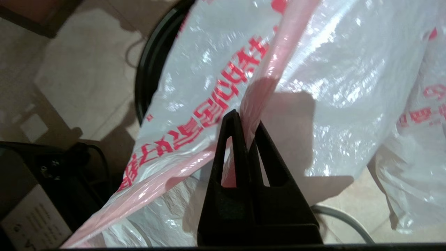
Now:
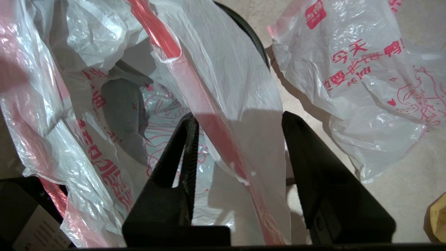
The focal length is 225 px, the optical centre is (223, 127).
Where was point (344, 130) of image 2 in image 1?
[400, 173]
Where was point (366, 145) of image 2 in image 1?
[418, 194]
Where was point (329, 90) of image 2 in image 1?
[402, 126]
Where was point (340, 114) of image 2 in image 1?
[406, 155]
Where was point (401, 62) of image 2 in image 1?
out of view
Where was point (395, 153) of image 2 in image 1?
out of view
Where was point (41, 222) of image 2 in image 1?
[37, 205]
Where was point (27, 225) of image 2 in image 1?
[21, 204]
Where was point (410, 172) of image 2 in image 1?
out of view
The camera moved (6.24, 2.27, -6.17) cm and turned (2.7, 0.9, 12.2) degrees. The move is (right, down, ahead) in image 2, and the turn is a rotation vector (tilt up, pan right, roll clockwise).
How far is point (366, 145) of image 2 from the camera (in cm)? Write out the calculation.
Match in image 1: (418, 194)
Lens distortion: too large to triangulate
Depth by eye ≈ 44.3 cm
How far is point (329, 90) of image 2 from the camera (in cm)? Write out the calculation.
Match in image 1: (402, 126)
Lens distortion: small
With the camera's turn undone = (402, 126) rotated by (-2.7, -0.9, -12.2) degrees = (393, 100)
Parallax in x = 393 − 329 = 64 px
Pixels from centre = 393 − 223 = 170 px
Depth = (focal length × move right − pixels from centre × move ahead) ÷ parallax = (225 × 6.24 − 170 × (-6.17)) ÷ 64 = (1404 − (-1048.9)) ÷ 64 = 2452.9 ÷ 64 = 38.3 cm
